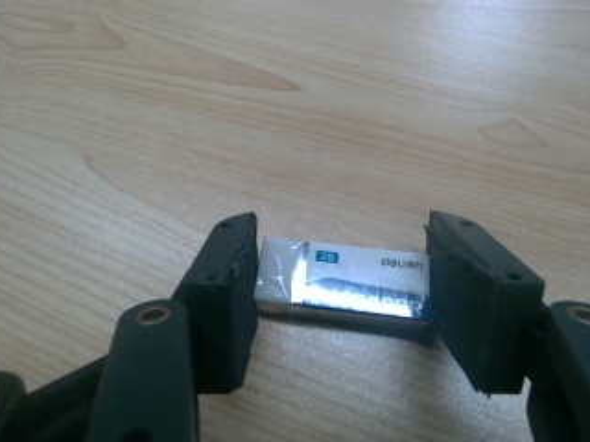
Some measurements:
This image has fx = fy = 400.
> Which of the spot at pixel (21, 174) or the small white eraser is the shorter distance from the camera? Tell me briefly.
That's the small white eraser.
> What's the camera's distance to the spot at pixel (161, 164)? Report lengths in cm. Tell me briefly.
13.1 cm or so.
